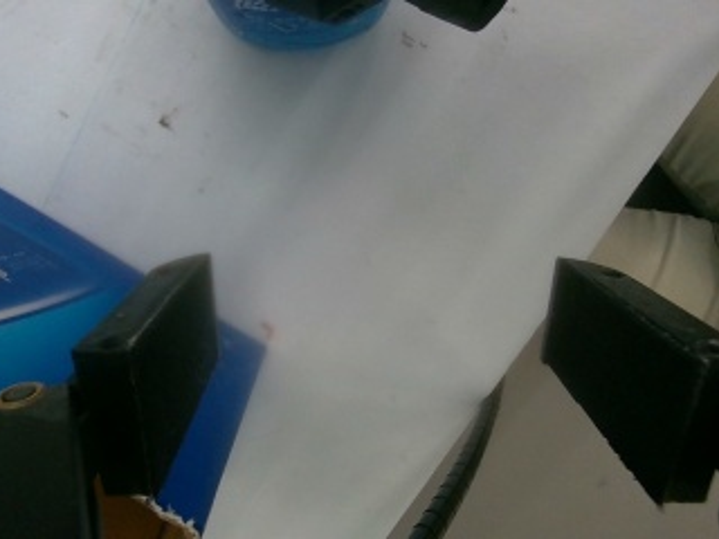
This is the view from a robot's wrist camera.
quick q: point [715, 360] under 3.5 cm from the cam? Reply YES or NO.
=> NO
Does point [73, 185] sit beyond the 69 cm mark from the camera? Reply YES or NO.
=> NO
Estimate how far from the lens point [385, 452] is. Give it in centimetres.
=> Approximately 32.1 cm.
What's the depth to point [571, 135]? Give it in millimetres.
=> Depth: 290 mm.
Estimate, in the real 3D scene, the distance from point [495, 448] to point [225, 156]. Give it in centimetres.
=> Straight line: 94.6 cm.
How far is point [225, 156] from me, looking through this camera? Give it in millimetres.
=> 278 mm.
